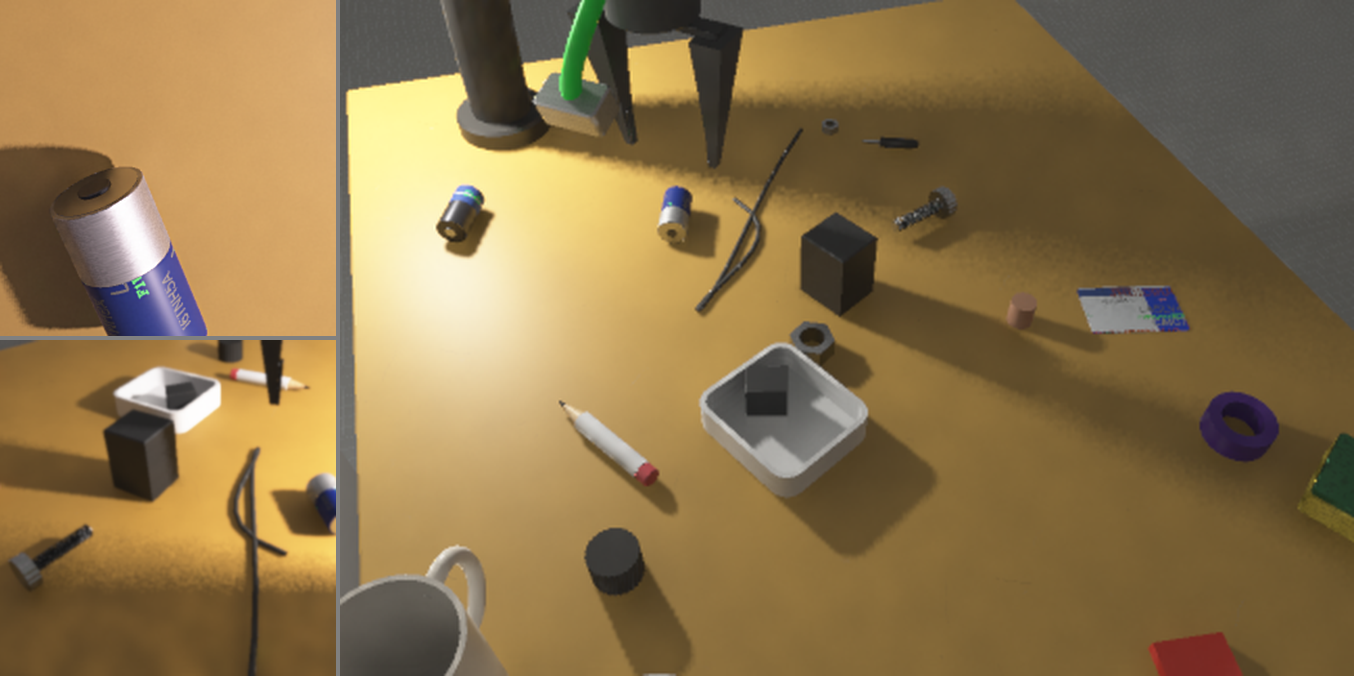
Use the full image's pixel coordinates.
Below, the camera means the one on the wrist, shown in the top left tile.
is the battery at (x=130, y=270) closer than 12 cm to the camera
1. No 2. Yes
1
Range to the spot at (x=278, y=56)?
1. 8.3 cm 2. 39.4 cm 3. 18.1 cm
3
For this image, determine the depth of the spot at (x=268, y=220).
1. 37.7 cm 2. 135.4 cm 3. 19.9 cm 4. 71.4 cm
3
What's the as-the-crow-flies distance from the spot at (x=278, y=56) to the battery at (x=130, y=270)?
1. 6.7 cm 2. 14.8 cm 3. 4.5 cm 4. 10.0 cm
1
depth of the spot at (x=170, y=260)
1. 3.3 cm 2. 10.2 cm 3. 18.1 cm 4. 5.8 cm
3
